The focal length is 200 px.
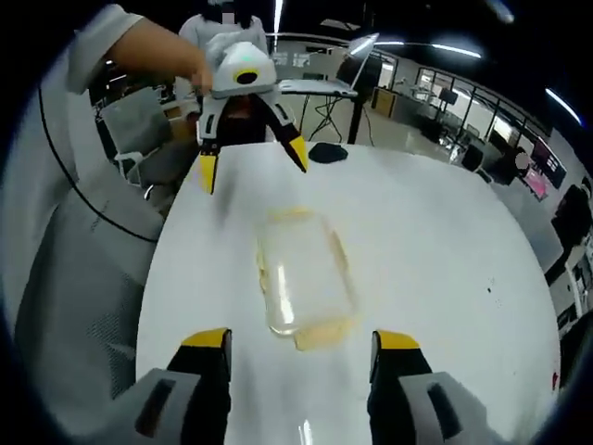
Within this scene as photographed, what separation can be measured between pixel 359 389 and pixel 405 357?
14.2 centimetres

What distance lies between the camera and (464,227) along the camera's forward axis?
33.9 centimetres

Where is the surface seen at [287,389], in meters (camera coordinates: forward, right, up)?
(0.157, -0.010, -0.158)

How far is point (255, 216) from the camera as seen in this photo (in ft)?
1.007

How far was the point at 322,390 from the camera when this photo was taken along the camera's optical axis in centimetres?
15.7

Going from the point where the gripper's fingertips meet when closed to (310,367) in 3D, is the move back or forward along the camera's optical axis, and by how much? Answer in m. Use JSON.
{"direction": "forward", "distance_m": 0.047}

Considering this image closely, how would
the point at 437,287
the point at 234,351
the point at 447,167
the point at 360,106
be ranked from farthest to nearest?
the point at 360,106, the point at 447,167, the point at 437,287, the point at 234,351

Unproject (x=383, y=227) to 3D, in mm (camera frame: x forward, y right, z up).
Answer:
(312, 147, 16)

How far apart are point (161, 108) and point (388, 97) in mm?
4772

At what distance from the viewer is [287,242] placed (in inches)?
10.94

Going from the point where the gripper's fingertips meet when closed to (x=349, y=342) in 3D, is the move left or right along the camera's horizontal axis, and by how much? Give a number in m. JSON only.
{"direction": "right", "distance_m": 0.048}

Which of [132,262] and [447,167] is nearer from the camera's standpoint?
[132,262]

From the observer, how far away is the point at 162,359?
155 mm

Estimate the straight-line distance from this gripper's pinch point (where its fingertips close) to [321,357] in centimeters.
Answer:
9.4

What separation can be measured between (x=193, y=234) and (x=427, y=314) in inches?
14.57

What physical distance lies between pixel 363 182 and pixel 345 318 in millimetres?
295

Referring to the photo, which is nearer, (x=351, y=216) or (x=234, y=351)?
(x=234, y=351)

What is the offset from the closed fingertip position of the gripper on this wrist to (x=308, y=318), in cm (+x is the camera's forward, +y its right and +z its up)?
(8.3, 0.1, -3.8)

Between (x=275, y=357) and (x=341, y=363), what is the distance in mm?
72

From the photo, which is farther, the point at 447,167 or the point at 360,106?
the point at 360,106

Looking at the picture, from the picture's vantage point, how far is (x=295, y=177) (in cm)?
38.4

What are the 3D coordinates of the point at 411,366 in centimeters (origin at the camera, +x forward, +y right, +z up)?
(6.0, 5.0, -5.7)

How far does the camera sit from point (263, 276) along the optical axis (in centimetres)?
24.1

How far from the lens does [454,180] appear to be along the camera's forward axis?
1.619ft

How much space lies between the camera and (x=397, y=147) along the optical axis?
2.544 metres

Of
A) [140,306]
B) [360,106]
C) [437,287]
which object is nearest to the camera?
[140,306]

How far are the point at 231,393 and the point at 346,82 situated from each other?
82.3cm
